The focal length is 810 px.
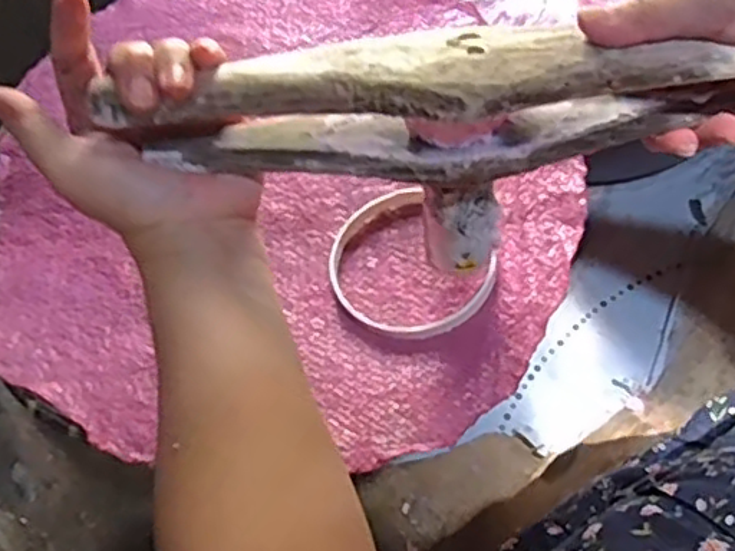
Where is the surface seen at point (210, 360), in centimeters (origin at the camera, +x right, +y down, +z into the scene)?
(-6.1, 3.3, 32.1)

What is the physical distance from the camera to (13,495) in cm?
62.0

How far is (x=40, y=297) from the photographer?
1.476ft

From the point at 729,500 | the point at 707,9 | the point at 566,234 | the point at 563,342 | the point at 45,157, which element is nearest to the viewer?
the point at 729,500

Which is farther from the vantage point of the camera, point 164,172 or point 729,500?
point 164,172

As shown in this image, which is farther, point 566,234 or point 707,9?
point 566,234

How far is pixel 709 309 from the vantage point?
63.5 cm

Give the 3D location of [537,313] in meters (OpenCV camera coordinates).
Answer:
(0.087, 0.019, 0.411)

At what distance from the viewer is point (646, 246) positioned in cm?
66.9

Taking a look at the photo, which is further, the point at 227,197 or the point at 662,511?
the point at 227,197

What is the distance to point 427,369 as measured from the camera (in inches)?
16.04

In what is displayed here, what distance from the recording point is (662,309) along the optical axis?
0.638 meters

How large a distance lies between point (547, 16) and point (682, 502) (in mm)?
563

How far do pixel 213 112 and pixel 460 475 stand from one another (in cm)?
35.3

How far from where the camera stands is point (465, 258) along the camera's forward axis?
1.298 feet

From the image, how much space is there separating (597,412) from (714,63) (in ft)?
1.105

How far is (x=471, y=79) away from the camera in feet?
1.061

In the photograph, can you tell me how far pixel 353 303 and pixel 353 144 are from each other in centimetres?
10.9

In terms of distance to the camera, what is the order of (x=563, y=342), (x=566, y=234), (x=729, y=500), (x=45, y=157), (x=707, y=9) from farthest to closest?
(x=563, y=342) > (x=566, y=234) > (x=45, y=157) > (x=707, y=9) > (x=729, y=500)

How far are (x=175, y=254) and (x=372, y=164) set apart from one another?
0.092 meters

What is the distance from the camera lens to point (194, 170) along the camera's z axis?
0.363m

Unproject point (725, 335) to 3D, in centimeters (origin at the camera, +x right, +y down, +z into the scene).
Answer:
(28.2, 4.7, 62.5)

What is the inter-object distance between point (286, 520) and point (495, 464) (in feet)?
1.085
